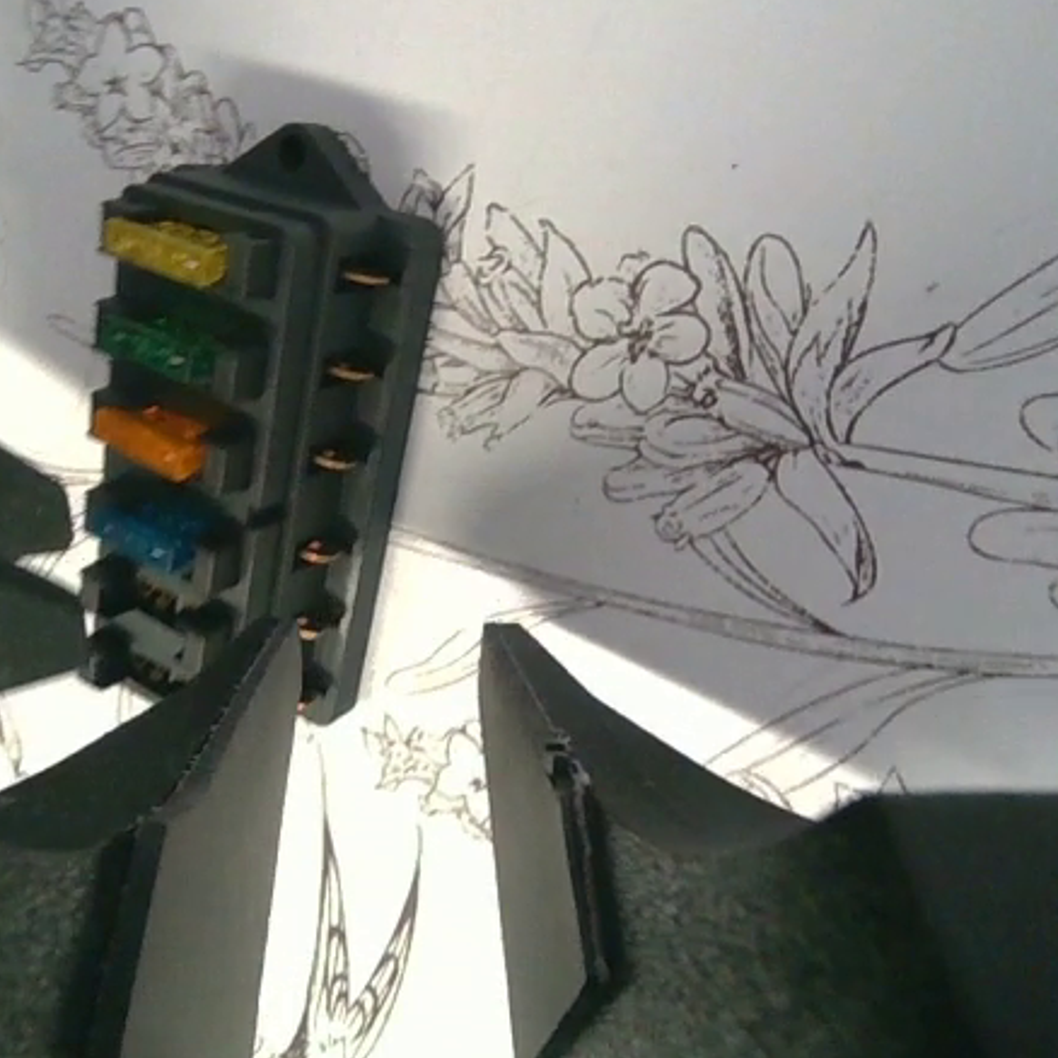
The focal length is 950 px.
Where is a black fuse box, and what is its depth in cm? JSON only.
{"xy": [266, 315], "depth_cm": 13.8}
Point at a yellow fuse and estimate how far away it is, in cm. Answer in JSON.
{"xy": [187, 254], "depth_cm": 13.4}
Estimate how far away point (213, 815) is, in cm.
8.6
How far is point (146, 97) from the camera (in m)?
0.173
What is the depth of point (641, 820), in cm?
7.3
